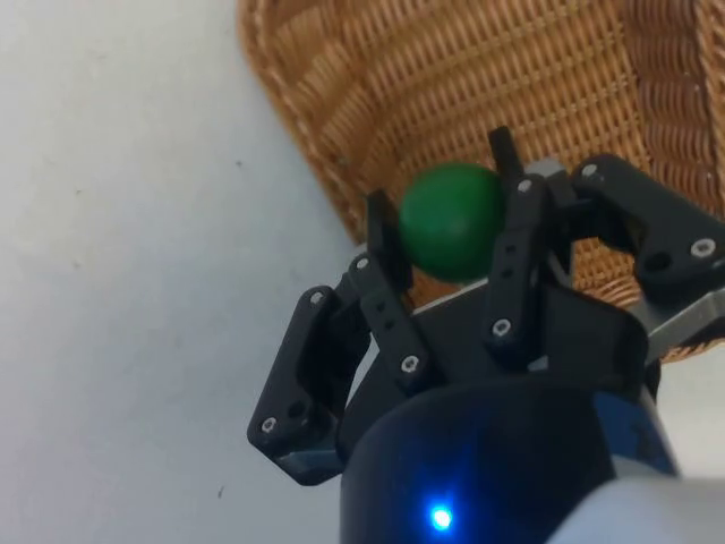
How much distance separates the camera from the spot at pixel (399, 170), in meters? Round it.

0.38 m

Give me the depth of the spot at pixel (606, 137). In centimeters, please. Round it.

38 cm

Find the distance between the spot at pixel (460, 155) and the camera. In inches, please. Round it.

15 in

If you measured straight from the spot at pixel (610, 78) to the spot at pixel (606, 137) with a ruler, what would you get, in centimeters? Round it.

3 cm

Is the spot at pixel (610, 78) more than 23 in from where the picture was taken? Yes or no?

No

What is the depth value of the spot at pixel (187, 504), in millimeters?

597 mm

